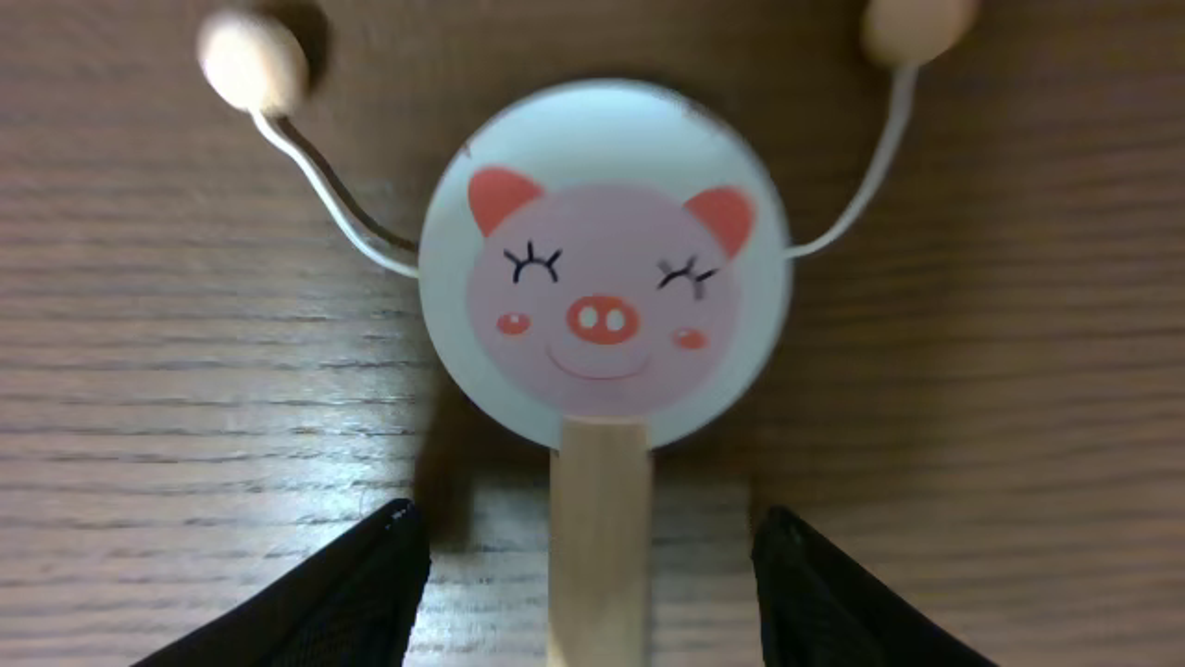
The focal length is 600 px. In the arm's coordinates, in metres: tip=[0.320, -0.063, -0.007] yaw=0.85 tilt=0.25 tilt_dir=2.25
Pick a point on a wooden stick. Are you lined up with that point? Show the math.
Wooden stick: pixel (602, 473)
Spot straight below the gripper: (585, 551)
Error right in the picture ≈ 0.003 m
Error up in the picture ≈ 0.017 m
Picture right, in the arm's axes = (cos(yaw), sin(yaw)) = (cos(0.85), sin(0.85)) = (0.660, 0.751)
Picture up, in the arm's axes = (-sin(yaw), cos(yaw)) = (-0.751, 0.660)
Move = error right × picture right + error up × picture up = 0.003 × (0.660, 0.751) + 0.017 × (-0.751, 0.660) = (-0.011, 0.013) m
New position = tip + move = (0.320, -0.063) + (-0.011, 0.013) = (0.309, -0.050) m
Distance to move = √((-0.011)² + 0.013²) = 0.017 m
Lined up (within 0.02 m)? 0.017 < 0.02, so yes
